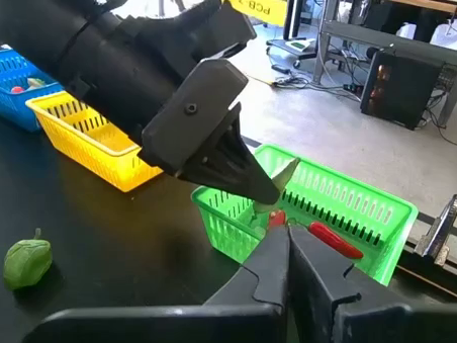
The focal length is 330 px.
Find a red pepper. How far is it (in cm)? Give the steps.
Pixel: (323, 229)
Edges: (310, 223), (360, 258)
Size in the image = √((360 − 310)² + (258 − 223)²) = 61 px
Physical size ≈ 5.2 cm
Depth = focal length × physical size ÷ size in the image = 330 × 5.2 ÷ 61 = 28.1 cm
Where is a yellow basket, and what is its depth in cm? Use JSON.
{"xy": [87, 138], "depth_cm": 30.6}
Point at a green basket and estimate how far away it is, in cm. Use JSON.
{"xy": [368, 216], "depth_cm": 29.1}
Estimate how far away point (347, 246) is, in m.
0.29
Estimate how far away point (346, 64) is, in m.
3.25
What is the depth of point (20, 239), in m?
0.27
